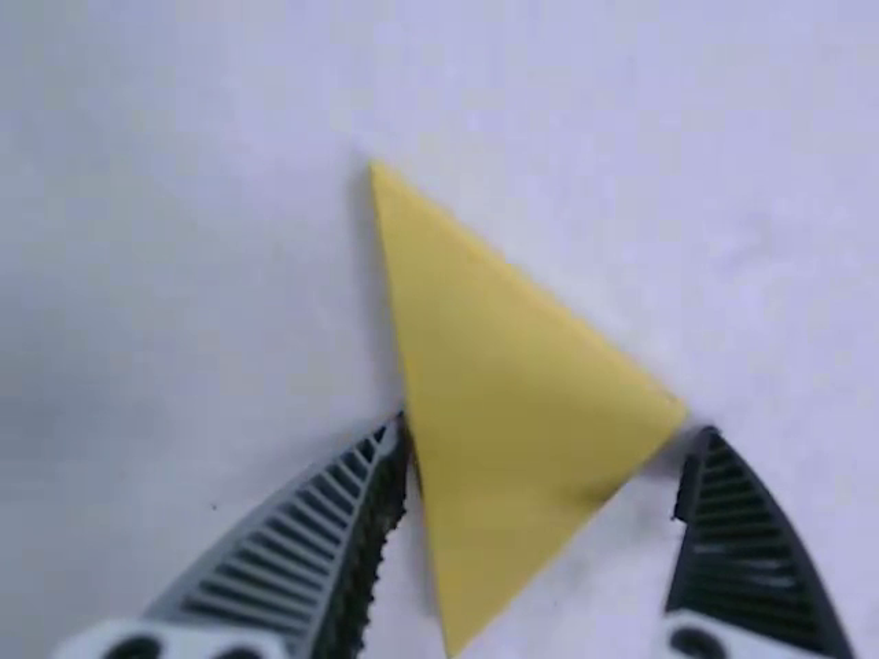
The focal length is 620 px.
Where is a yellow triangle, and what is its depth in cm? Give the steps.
Location: (532, 418)
Endpoints: (406, 410), (641, 371)
Span in the image = sqrt((641 - 406)^2 + (410 - 371)^2) = 238 px
Actual span: about 4.2 cm
Depth = focal length * actual span / span in the image = 620 * 4.2 / 238 = 10.9 cm
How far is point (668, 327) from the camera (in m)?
0.108
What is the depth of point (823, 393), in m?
0.110
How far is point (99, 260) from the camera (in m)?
0.110
